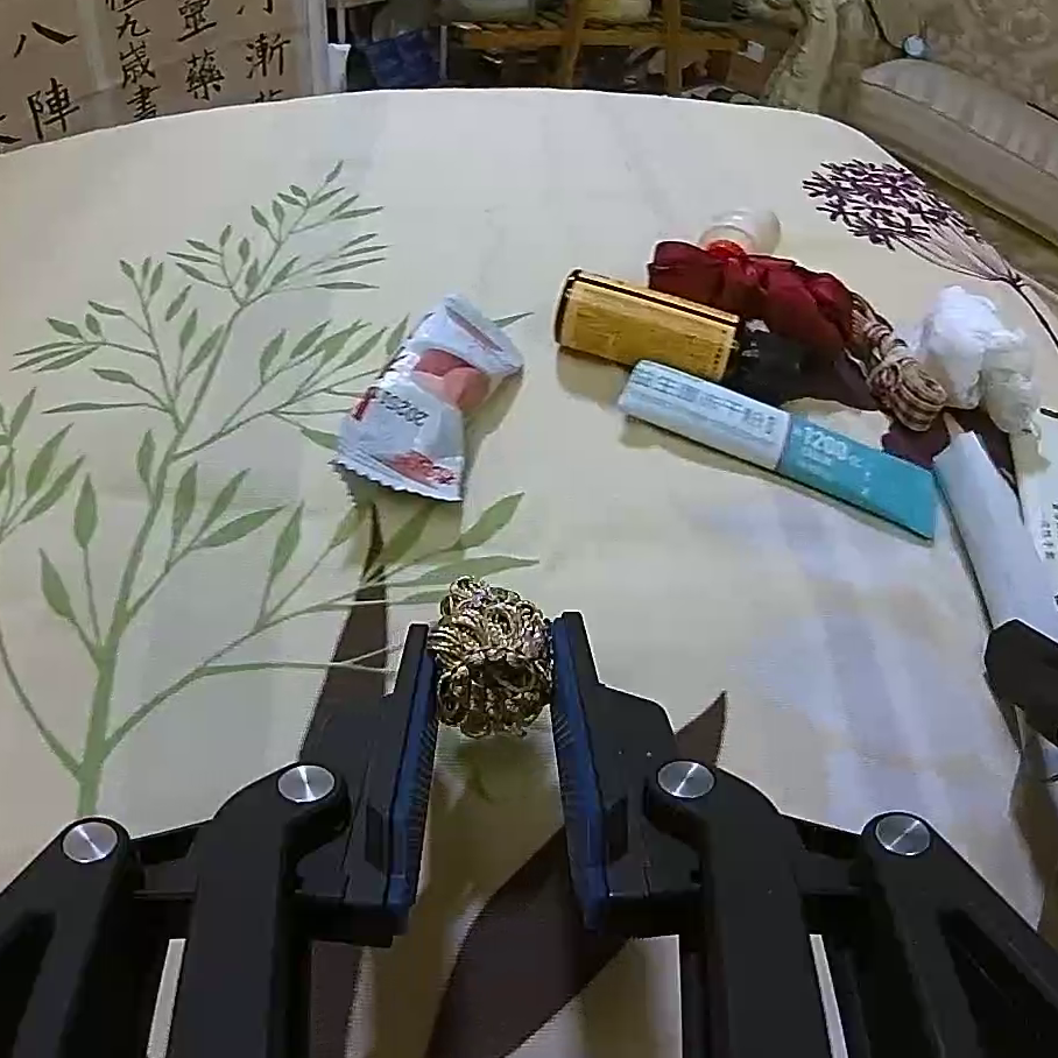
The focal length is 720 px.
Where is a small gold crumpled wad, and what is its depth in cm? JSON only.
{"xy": [488, 674], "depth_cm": 10.7}
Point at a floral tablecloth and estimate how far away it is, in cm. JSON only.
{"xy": [135, 502], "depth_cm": 16.8}
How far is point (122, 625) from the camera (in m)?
0.144
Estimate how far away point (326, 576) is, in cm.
15.6
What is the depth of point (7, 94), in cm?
60.4
